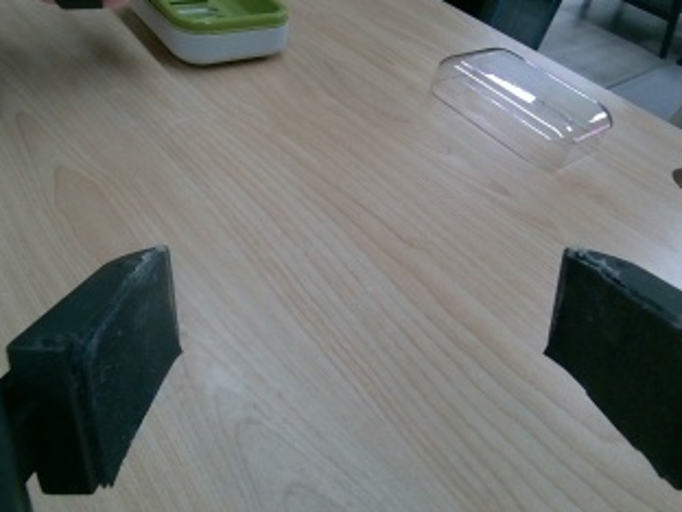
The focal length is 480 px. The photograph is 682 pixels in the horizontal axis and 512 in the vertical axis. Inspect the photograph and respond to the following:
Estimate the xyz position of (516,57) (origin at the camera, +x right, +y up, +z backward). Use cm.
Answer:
(15.8, 17.8, -42.8)

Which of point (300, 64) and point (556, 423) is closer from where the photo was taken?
point (556, 423)

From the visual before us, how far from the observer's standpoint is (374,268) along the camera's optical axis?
0.247 meters

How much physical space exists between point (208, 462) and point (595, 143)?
0.351 meters

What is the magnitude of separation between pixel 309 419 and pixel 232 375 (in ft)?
0.118

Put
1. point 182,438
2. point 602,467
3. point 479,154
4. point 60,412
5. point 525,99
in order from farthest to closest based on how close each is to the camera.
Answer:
point 525,99
point 479,154
point 602,467
point 182,438
point 60,412

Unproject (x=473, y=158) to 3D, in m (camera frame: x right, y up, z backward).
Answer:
(0.093, 0.068, -0.335)

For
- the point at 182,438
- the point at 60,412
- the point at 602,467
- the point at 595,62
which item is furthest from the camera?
the point at 595,62

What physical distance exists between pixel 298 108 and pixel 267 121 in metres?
0.030

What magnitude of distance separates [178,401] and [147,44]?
296mm

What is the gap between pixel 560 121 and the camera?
0.356 m

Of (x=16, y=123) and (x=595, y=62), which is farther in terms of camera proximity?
(x=595, y=62)

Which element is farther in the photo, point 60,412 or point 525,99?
point 525,99

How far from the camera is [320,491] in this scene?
0.170 metres

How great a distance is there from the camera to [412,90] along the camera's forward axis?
0.388 metres

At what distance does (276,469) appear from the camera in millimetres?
172

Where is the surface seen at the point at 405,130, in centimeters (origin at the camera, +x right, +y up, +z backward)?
(4.7, 9.1, -34.4)

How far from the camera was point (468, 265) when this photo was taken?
0.262m

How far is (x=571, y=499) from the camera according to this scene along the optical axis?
0.185 meters

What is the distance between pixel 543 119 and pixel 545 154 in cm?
3.0

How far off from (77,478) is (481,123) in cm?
36.4

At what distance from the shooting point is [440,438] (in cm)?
19.1

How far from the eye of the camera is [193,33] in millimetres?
325
